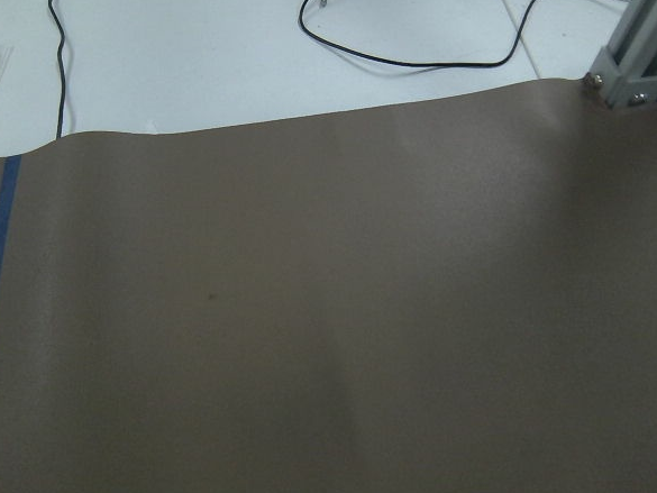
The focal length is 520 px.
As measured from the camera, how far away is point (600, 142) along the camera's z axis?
31.4 cm

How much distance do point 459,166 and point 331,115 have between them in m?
0.087

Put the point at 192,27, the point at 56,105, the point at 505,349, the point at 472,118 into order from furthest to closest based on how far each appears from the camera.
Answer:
the point at 192,27 > the point at 56,105 > the point at 472,118 > the point at 505,349

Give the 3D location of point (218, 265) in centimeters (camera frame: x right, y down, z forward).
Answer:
(-6.0, 1.0, 28.3)

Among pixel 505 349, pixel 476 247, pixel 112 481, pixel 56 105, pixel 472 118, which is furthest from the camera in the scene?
pixel 56 105

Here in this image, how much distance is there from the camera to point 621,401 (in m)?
0.242

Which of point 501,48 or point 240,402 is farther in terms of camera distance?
point 501,48

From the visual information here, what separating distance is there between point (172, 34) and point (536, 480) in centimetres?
50.6

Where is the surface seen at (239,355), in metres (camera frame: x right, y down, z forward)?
(-0.044, 0.054, 0.259)

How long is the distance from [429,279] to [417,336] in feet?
0.107

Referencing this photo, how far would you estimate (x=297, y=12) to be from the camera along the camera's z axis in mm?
541

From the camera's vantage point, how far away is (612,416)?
238 millimetres

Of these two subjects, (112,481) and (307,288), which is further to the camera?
(307,288)

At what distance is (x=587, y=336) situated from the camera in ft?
0.844

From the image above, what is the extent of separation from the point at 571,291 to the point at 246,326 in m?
0.168

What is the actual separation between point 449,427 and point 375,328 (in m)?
0.058

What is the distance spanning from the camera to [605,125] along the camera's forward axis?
1.047ft

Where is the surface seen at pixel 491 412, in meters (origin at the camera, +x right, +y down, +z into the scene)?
(0.075, 0.077, 0.241)

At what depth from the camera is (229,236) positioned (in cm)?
29.2

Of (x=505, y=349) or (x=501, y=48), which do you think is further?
(x=501, y=48)

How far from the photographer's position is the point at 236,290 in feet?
0.904

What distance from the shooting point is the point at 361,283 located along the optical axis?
0.275 m

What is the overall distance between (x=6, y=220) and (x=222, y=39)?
1.003 feet
